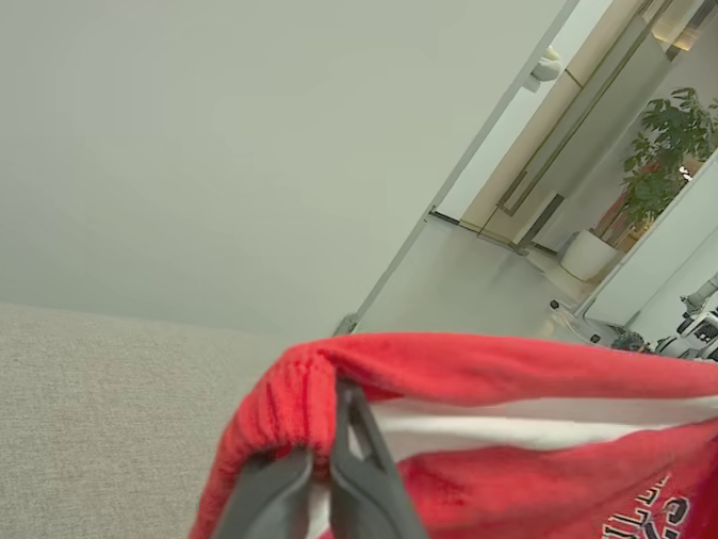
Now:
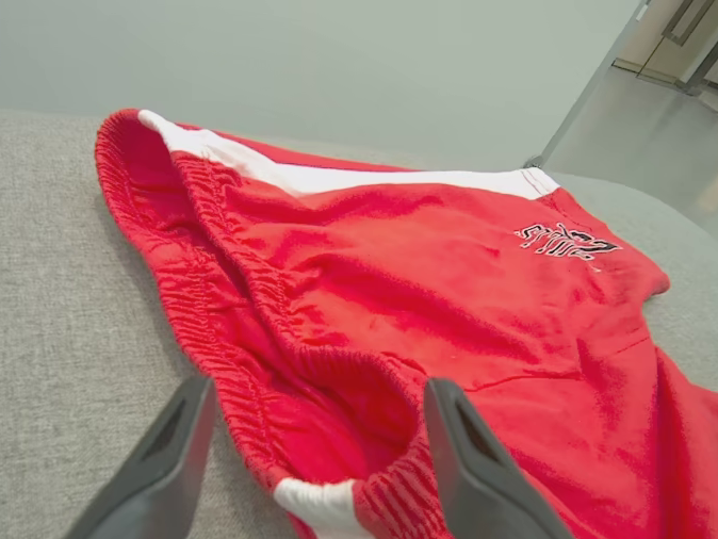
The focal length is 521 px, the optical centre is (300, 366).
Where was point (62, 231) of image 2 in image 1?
out of view
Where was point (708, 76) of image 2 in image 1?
[535, 239]
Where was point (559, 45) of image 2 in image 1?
[365, 232]
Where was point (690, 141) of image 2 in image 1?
[517, 293]
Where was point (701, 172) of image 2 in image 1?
[523, 320]
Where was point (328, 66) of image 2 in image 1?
[164, 232]
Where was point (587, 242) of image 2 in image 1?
hidden
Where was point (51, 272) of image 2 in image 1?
out of view
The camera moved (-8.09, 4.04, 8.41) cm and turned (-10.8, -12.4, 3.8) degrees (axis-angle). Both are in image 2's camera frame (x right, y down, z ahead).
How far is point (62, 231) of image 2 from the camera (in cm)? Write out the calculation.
Same point in image 1: out of view, so can't triangulate
Depth by eye ≈ 18.7 cm
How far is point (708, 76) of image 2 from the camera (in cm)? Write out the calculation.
Same point in image 1: (535, 239)
Lens distortion: too large to triangulate
Depth by eye ≈ 323.8 cm
